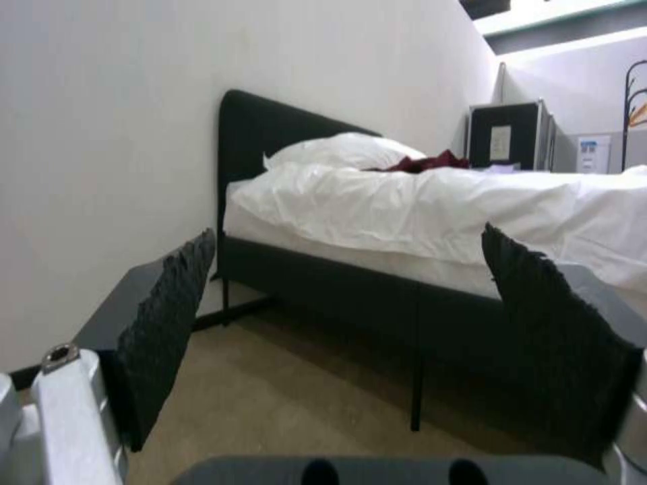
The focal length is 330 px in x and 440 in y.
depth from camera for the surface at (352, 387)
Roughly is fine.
Depth: 1.1 m.
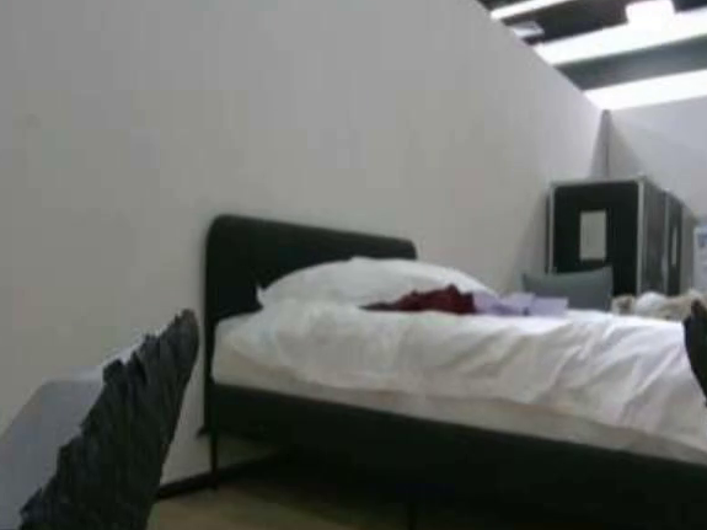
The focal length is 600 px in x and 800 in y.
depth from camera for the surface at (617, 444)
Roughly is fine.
Depth: 1.4 m.
